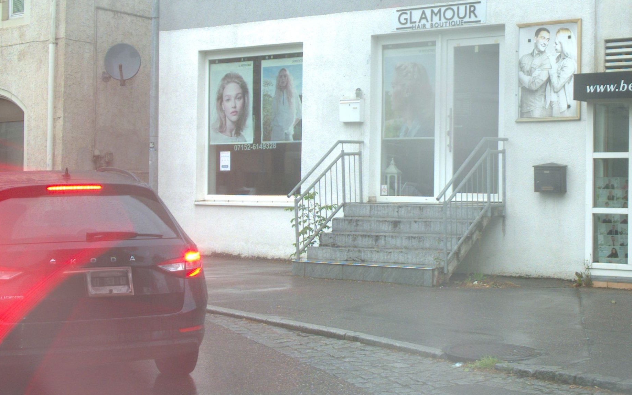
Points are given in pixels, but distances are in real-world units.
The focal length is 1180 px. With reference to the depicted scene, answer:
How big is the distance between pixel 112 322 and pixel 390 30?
1007 cm

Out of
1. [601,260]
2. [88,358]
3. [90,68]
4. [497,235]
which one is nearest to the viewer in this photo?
[88,358]

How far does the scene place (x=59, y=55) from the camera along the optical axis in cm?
2095

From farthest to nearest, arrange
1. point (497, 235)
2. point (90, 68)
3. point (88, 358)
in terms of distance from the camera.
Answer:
point (90, 68), point (497, 235), point (88, 358)

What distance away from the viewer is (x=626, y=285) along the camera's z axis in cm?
1391

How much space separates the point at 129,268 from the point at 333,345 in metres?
3.15

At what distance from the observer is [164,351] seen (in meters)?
7.39

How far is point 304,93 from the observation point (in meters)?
17.8

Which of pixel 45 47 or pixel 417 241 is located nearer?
pixel 417 241

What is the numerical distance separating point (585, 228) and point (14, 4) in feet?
40.7

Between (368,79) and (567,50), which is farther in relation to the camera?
(368,79)

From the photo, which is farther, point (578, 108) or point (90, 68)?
point (90, 68)

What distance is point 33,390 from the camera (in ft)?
23.3

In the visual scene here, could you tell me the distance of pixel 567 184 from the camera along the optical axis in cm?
1478

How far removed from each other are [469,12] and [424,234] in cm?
306

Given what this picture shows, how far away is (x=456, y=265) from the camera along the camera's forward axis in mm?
14259

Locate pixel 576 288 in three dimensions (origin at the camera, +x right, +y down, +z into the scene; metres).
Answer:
(3.22, 1.12, 14.58)

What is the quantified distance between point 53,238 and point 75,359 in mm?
745

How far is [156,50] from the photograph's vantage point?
22.8 m

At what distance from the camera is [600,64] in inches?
576

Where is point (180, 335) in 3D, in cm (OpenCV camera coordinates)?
(-85, 86, 737)

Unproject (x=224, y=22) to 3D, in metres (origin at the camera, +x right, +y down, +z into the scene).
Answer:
(-1.44, -2.72, 18.47)

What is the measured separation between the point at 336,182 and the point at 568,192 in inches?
145
